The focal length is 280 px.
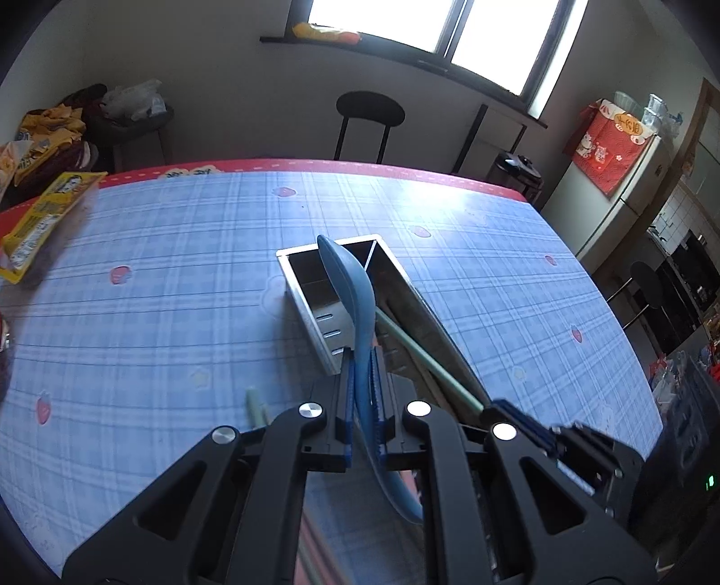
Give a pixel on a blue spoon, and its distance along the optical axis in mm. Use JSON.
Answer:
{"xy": [351, 288], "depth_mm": 122}

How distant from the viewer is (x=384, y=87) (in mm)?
907

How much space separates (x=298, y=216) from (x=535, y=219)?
49.4cm

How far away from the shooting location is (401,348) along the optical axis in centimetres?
22.8

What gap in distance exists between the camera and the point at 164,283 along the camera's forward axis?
20.9 centimetres

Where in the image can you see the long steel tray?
(302, 288)

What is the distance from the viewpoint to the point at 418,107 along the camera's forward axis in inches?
40.05

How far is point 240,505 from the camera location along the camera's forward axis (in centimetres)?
5.2

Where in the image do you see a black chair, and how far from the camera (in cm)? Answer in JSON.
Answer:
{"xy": [369, 117], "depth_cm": 85.0}

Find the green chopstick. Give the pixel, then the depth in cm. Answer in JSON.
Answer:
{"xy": [423, 356], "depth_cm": 21.1}

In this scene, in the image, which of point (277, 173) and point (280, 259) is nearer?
point (280, 259)

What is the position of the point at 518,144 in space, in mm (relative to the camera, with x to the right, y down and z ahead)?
(924, -844, 1262)

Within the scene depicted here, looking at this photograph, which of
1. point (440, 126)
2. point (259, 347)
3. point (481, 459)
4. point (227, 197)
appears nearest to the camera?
point (481, 459)

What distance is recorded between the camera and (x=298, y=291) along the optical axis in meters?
0.19

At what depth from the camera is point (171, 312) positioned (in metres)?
0.19

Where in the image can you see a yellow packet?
(41, 220)

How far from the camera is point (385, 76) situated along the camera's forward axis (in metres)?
0.87

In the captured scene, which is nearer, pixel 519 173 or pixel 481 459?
pixel 481 459

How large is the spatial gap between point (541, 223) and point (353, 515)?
0.61 metres

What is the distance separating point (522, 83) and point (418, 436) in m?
1.88

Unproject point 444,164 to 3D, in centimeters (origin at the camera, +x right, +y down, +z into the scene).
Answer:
(44.3, -65.1, 130.1)

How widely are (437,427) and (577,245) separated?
6.108ft
